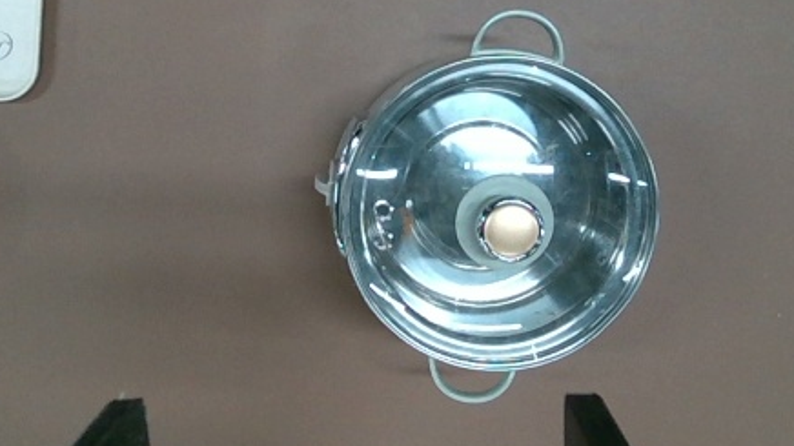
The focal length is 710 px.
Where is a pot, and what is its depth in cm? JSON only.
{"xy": [490, 193], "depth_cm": 50.3}
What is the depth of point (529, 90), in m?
0.573
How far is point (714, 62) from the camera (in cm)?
66.1
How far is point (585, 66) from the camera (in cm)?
65.8
